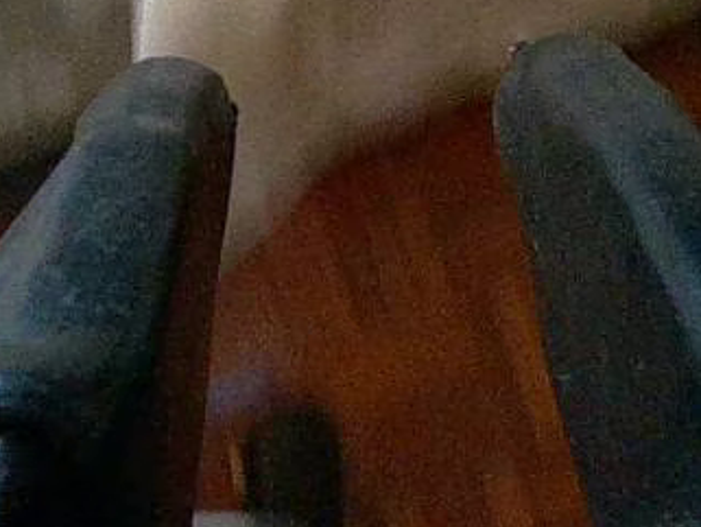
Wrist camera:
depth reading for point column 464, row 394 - 0.67 m.
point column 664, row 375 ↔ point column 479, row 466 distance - 0.63 m.
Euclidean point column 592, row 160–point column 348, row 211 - 0.60 m.
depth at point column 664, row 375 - 0.06 m.
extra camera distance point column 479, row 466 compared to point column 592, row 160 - 0.60 m.
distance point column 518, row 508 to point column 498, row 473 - 0.03 m.
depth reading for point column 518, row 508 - 0.68 m.
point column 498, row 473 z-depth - 0.67 m.
